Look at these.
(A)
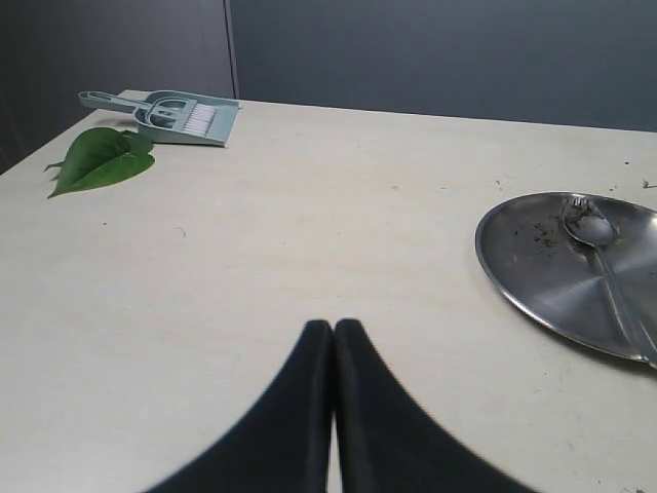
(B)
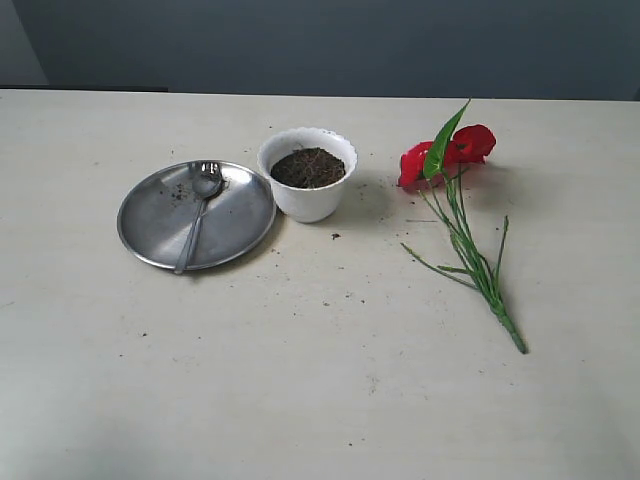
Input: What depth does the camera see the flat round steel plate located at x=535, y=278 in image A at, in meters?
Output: 0.399
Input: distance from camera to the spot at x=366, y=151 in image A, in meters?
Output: 0.582
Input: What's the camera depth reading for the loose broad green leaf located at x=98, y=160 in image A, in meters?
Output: 0.529
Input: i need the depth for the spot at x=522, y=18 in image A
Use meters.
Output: 0.868
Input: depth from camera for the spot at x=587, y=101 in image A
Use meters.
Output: 0.914
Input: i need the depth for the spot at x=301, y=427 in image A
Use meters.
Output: 0.073
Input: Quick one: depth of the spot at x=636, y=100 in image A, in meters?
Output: 0.895
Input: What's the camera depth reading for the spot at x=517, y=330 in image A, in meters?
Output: 0.356
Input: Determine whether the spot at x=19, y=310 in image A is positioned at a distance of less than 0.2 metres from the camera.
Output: No.
